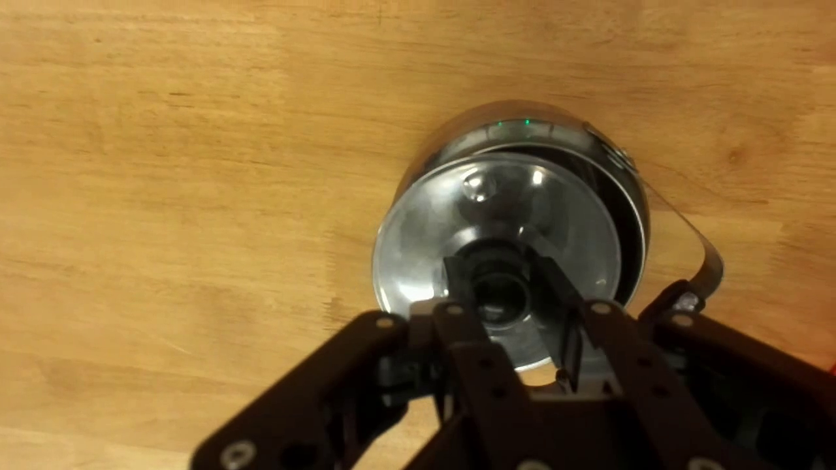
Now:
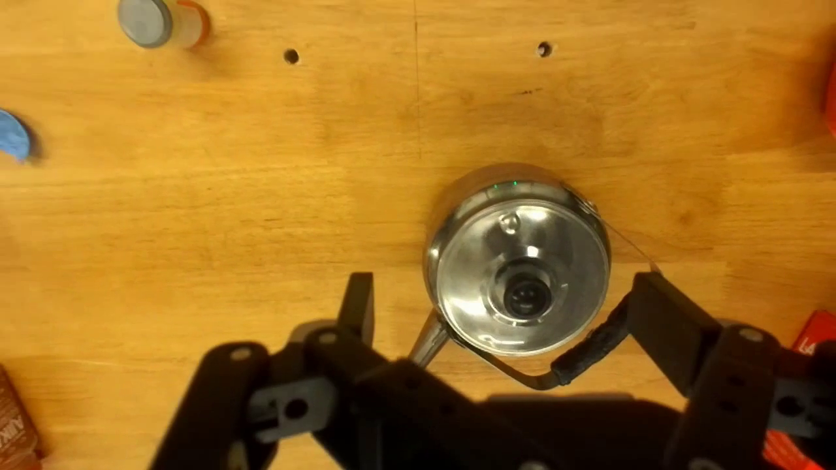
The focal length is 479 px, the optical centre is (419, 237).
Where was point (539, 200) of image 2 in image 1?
moved
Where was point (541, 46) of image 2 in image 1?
out of view
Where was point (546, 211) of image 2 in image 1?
moved
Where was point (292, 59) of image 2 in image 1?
out of view
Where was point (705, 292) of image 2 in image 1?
[745, 262]
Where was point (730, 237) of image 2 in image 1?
[795, 190]
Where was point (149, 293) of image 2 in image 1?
[27, 177]
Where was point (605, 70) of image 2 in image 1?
out of view
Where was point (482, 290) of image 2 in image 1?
moved
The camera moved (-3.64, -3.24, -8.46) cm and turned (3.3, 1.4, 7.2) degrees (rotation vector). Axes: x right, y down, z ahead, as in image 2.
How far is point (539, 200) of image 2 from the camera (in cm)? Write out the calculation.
In image 1: it moved, so can't triangulate
Depth by eye ≈ 24.7 cm
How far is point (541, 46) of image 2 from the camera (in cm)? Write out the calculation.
In image 1: out of view, so can't triangulate
Depth by eye ≈ 29.3 cm
